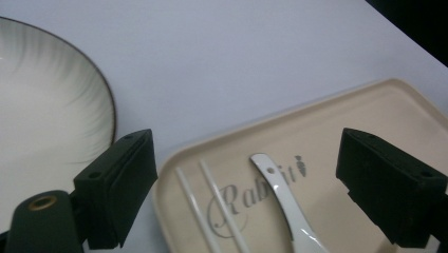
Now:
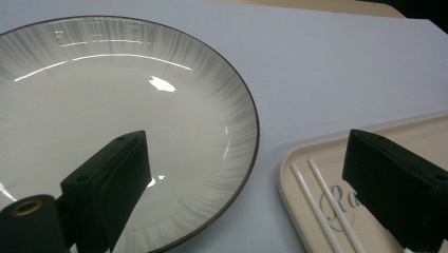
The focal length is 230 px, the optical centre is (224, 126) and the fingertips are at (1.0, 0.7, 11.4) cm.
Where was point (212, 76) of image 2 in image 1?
[74, 77]
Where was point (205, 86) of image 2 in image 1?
[67, 90]
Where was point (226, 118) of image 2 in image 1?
[88, 128]
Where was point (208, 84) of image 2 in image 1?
[71, 88]
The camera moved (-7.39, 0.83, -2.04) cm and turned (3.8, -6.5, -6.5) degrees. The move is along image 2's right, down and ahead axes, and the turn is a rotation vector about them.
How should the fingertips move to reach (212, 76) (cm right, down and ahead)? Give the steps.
Match in image 1: (74, 77)
Lens distortion: small
Corrected for the turn = (74, 77) rotated by (-3.8, 6.5, 6.5) degrees = (115, 81)
Parallax in x = 115 - 212 = -97 px
Pixels from centre = 115 - 224 = -109 px
Depth = (focal length * move right - pixels from centre * move ahead) / parallax = (230 * (-7.39) - (-109) * (-2.04)) / (-97) = (-1699.7 - 222.36) / (-97) = -1922.06 / (-97) = 19.8 cm
Right of the camera = (x - centre x) * depth / focal length = (212 - 224) * 19.8 / 230 = -1.0 cm
Down from the camera = (y - centre y) * depth / focal length = (76 - 126) * 19.8 / 230 = -4.3 cm
From the fingertips = (right, down, depth) - fingertips = (-1.0, -4.3, 19.8) - (1.0, 0.7, 11.4) = (-2.0, -5.0, 8.4) cm
Between the fingers? no
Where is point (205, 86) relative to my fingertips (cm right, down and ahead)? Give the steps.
Match in image 1: (67, 90)
Lens distortion: small
Corrected for the turn = (67, 90) rotated by (-3.8, 6.5, 6.5) degrees = (108, 93)
Parallax in x = 108 - 205 = -97 px
Pixels from centre = 108 - 224 = -116 px
Depth = (focal length * move right - pixels from centre * move ahead) / parallax = (230 * (-7.39) - (-116) * (-2.04)) / (-97) = (-1699.7 - 236.64) / (-97) = -1936.34 / (-97) = 20.0 cm
Right of the camera = (x - centre x) * depth / focal length = (205 - 224) * 20.0 / 230 = -1.7 cm
Down from the camera = (y - centre y) * depth / focal length = (86 - 126) * 20.0 / 230 = -3.5 cm
From the fingertips = (right, down, depth) - fingertips = (-1.7, -3.5, 20.0) - (1.0, 0.7, 11.4) = (-2.7, -4.2, 8.6) cm
Between the fingers? no
